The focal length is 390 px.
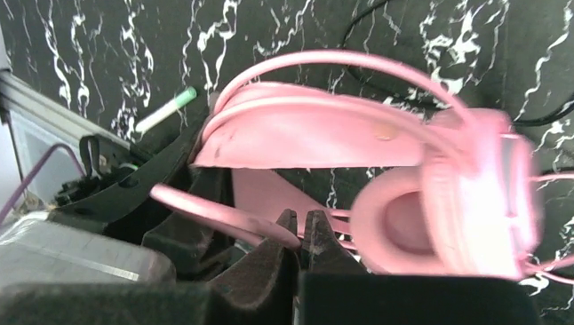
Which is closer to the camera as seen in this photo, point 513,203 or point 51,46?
point 513,203

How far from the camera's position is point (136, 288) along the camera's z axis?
0.035m

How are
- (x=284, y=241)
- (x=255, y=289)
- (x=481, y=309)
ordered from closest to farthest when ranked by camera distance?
(x=481, y=309) < (x=255, y=289) < (x=284, y=241)

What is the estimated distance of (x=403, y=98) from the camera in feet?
1.120

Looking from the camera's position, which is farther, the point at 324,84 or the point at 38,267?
the point at 324,84

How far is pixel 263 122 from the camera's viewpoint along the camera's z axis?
189 mm

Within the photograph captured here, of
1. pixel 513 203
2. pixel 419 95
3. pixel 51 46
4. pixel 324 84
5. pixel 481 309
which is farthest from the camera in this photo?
pixel 51 46

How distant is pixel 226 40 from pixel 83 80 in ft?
0.856

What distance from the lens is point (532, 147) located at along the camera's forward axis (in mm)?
303

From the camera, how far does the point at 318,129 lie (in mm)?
181

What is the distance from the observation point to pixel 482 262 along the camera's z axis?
0.184 m

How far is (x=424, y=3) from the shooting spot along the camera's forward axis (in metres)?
0.302

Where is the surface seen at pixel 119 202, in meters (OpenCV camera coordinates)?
(-0.069, 0.017, 0.166)

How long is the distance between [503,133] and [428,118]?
153 mm

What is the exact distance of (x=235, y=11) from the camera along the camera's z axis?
39.3 centimetres

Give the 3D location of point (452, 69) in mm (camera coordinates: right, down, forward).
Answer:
(138, -78, 311)

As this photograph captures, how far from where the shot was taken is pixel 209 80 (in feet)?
1.463

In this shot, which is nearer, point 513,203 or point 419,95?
point 513,203

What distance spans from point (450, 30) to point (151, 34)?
330 millimetres

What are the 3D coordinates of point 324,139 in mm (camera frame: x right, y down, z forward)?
(18, -11, 180)

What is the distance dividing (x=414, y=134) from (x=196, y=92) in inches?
13.41

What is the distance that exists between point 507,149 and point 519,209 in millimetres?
30
